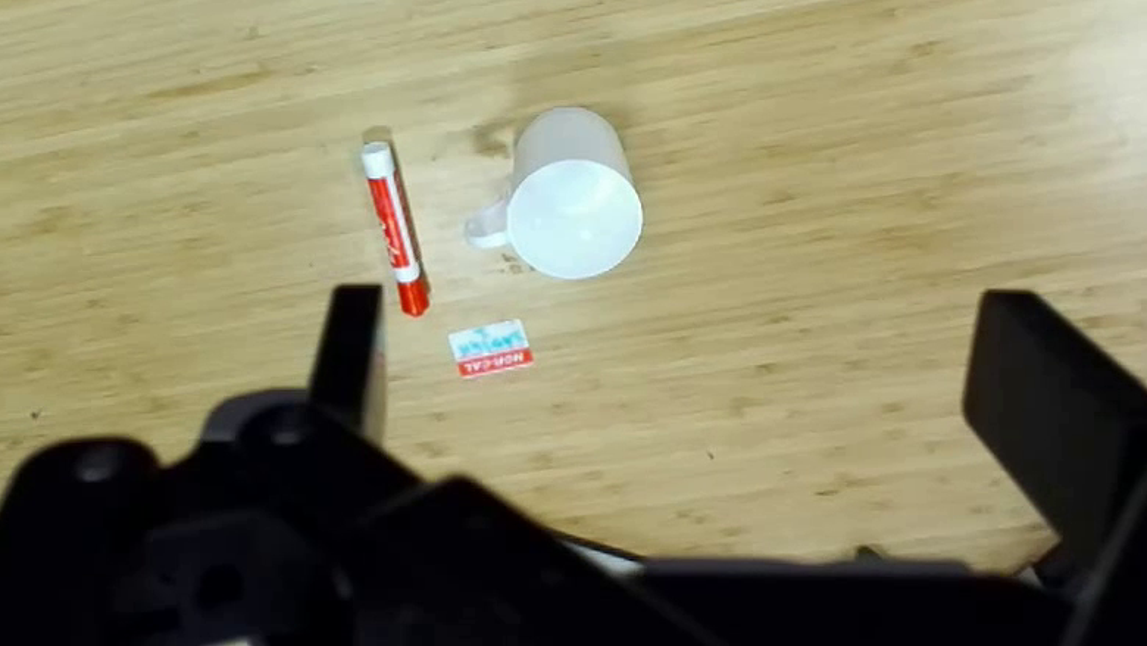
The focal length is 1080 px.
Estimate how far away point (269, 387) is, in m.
0.750
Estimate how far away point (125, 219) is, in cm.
68.8
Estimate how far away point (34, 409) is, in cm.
76.4
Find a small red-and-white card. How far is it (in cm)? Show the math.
Position in the image: (490, 346)
Edges: (454, 357), (529, 341)
Span in pixels = sqrt((529 - 454)**2 + (357 - 341)**2) = 77 px
True span ~ 5.2 cm
Distance = focal length * true span / span in pixels = 1080 * 5.2 / 77 = 72.9 cm
